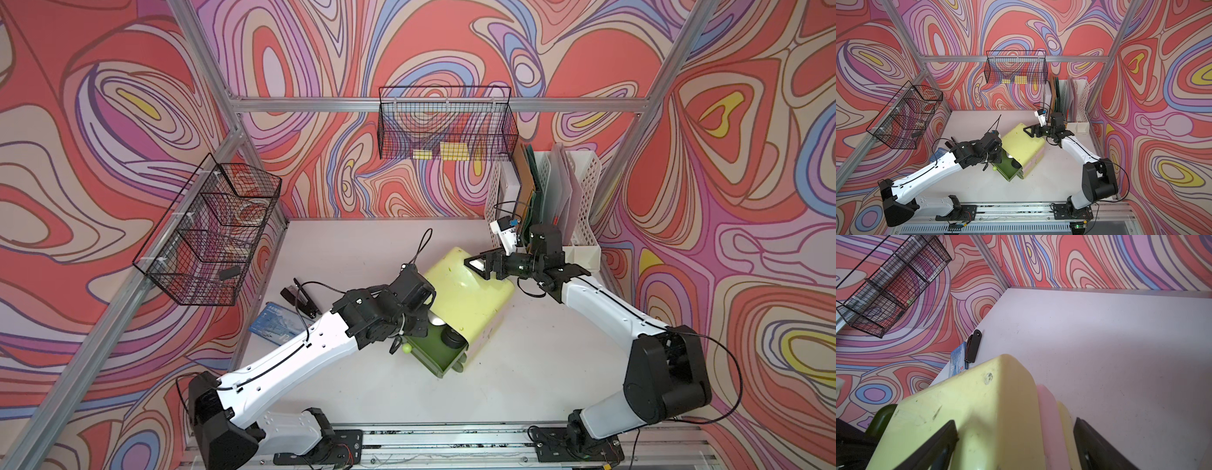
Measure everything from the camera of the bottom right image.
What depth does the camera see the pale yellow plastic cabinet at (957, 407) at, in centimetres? 11.5
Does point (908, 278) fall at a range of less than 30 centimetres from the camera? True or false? false
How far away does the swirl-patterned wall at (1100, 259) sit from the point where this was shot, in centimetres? 36.0
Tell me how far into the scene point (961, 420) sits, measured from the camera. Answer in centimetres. 10.6
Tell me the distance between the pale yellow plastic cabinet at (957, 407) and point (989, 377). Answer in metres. 0.038
